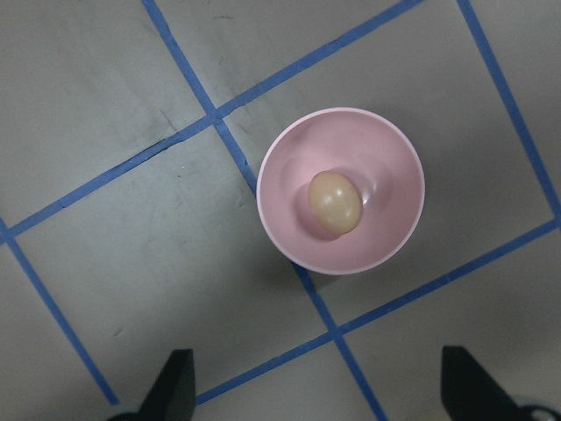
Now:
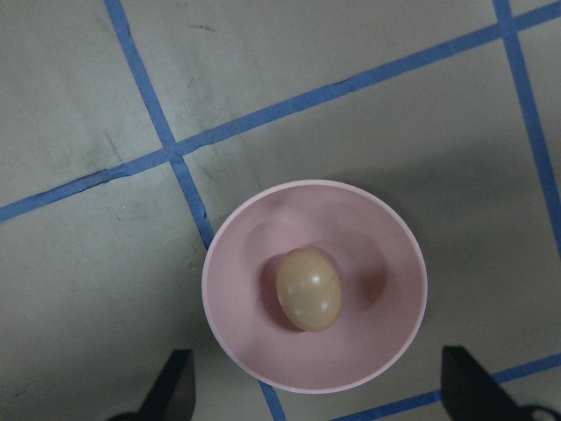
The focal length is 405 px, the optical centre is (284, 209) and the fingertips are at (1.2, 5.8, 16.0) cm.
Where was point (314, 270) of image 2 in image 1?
[337, 186]
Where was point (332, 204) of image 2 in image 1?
[344, 133]
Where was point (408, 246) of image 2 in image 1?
[404, 149]
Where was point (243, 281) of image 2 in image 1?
[284, 206]
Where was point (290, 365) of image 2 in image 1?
[330, 259]
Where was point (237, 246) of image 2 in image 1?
[276, 178]
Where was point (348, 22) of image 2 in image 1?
out of view
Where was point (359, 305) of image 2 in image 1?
[375, 211]
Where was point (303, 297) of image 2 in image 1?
[332, 208]
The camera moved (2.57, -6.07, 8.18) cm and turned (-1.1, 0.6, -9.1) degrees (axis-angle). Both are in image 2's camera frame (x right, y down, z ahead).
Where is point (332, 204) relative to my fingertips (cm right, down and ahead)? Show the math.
Same point in image 1: (344, 133)
Lens distortion: small
Corrected for the turn = (344, 133) rotated by (1.1, -0.6, 9.1) degrees = (352, 135)
Shift in y = 135 - 204 = -69 px
Pixels from centre = 135 - 209 = -74 px
Depth = (focal length * move down - pixels from centre * move ahead) / shift = (405 * (-6.07) - (-74) * 8.18) / (-69) = (-2458.35 - (-605.32)) / (-69) = -1853.03 / (-69) = 26.9 cm
Right of the camera = (x - centre x) * depth / focal length = (332 - 284) * 26.9 / 405 = 3.2 cm
Down from the camera = (y - centre y) * depth / focal length = (204 - 209) * 26.9 / 405 = -0.3 cm
Offset = (right, down, depth) - fingertips = (3.2, -0.3, 26.9) - (1.2, 5.8, 16.0) = (2.0, -6.1, 10.9) cm
Between the fingers? no
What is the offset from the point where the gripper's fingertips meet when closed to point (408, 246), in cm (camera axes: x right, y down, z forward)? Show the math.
Same point in image 1: (404, 149)
Lens distortion: small
Corrected for the turn = (404, 149) rotated by (1.1, -0.6, 9.1) degrees = (408, 161)
Shift in y = 161 - 246 = -85 px
Pixels from centre = 161 - 209 = -48 px
Depth = (focal length * move down - pixels from centre * move ahead) / shift = (405 * (-6.07) - (-48) * 8.18) / (-85) = (-2458.35 - (-392.64)) / (-85) = -2065.71 / (-85) = 24.3 cm
Right of the camera = (x - centre x) * depth / focal length = (408 - 284) * 24.3 / 405 = 7.4 cm
Down from the camera = (y - centre y) * depth / focal length = (246 - 209) * 24.3 / 405 = 2.2 cm
Offset = (right, down, depth) - fingertips = (7.4, 2.2, 24.3) - (1.2, 5.8, 16.0) = (6.2, -3.6, 8.3) cm
Between the fingers? no
